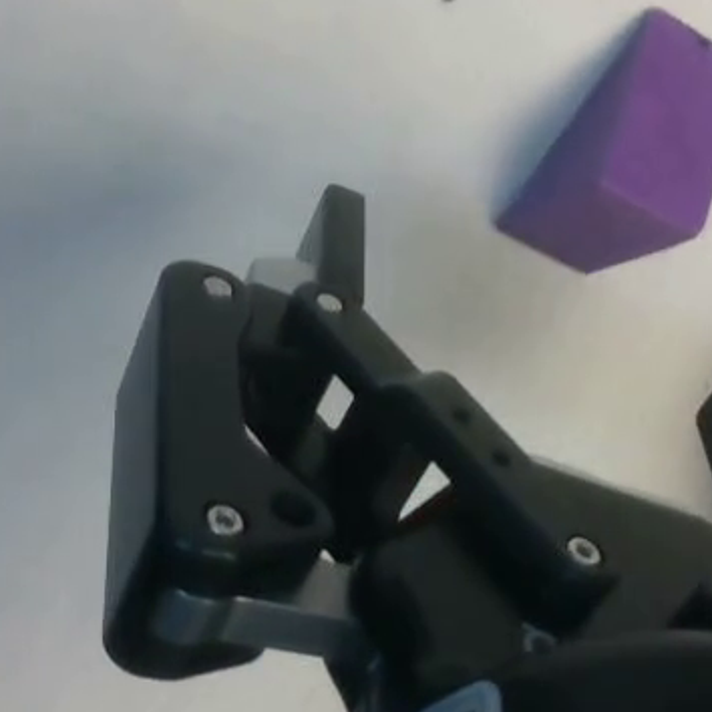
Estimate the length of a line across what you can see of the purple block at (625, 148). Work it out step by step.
True size ≈ 3.4 cm
Endpoints: (578, 115), (709, 208)
Size in pixels = √((709 - 578)² + (208 - 115)²) = 161 px
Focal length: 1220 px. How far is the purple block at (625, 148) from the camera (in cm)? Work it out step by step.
Depth = focal length · true size / size in pixels = 1220 · 3.4 / 161 = 25.8 cm
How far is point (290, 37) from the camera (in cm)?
24.9
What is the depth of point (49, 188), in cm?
26.3
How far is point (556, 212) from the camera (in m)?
0.263
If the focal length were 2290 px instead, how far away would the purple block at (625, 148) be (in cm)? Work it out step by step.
Depth = focal length · true size / size in pixels = 2290 · 3.4 / 161 = 48.4 cm
